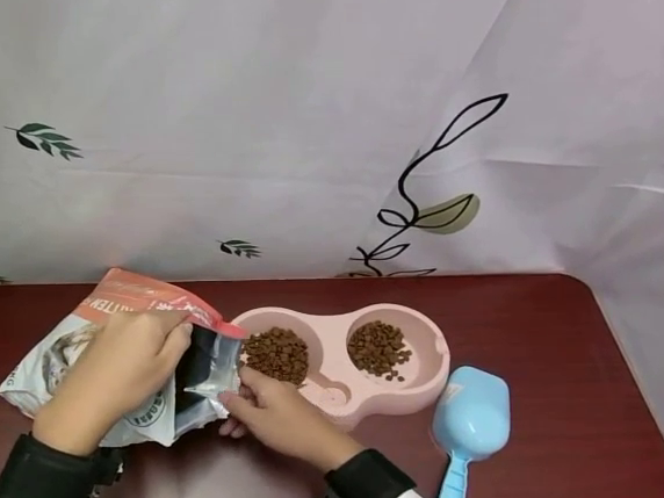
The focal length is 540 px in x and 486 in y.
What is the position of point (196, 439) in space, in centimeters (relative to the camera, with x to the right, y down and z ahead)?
(-15.7, 24.8, 59.5)

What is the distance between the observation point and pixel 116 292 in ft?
1.912

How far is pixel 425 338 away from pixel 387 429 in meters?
0.137

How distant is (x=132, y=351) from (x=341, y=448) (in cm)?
21.8

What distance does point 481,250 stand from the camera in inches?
29.54

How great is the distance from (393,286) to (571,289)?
0.254 m

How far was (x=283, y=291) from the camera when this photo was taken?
0.843m

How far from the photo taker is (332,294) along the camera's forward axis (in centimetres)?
81.2

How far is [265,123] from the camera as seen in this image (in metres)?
0.495

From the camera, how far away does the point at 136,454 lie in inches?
22.51

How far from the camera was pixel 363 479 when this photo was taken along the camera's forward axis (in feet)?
1.502

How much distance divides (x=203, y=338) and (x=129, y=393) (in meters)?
0.172

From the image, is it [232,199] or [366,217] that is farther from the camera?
[366,217]

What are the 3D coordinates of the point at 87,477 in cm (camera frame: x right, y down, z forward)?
(-17.2, 18.1, 34.6)

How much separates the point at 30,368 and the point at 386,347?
0.435 meters

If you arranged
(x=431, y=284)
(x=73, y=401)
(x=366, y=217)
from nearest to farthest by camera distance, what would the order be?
(x=73, y=401) → (x=366, y=217) → (x=431, y=284)

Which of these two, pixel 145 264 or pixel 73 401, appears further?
pixel 145 264

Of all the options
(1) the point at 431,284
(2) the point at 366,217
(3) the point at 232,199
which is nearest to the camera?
(3) the point at 232,199

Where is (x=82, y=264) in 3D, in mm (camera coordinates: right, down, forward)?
(-329, 21, 670)

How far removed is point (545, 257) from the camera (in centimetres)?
80.0

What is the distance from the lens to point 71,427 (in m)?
0.347

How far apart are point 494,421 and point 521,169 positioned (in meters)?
0.318

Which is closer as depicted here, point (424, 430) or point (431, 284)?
point (424, 430)
